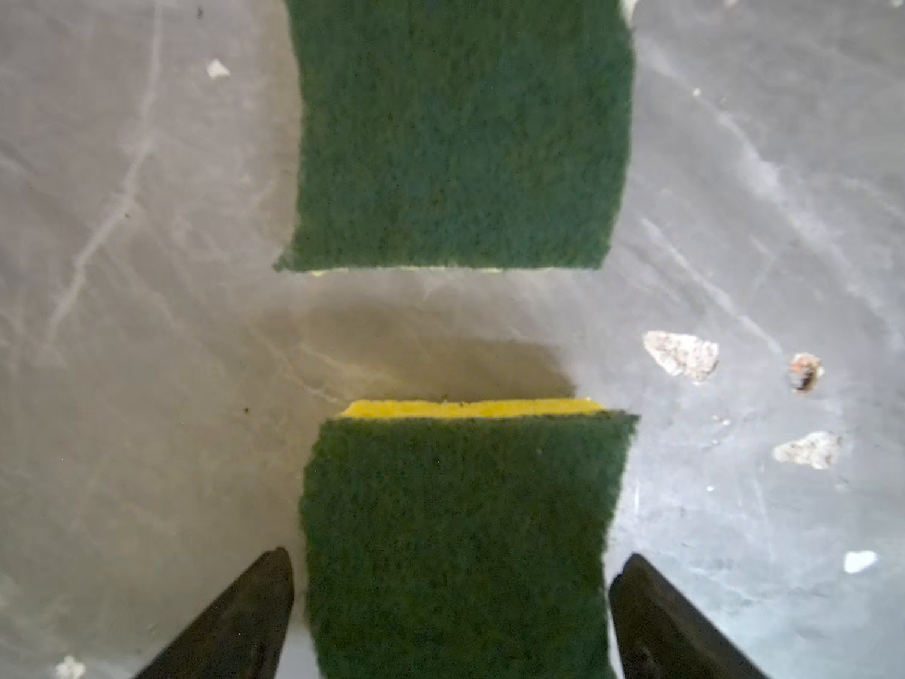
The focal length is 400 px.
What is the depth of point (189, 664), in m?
0.062
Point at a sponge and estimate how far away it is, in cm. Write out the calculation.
Position in the image: (467, 103)
Edge pixels: (302, 135), (629, 135)
Span in the image = 629 - 302 = 327 px
Real span ≈ 6.6 cm
Depth = focal length · real span / span in the image = 400 · 6.6 / 327 = 8.1 cm
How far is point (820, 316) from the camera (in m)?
0.112
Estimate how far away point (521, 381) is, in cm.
10.5
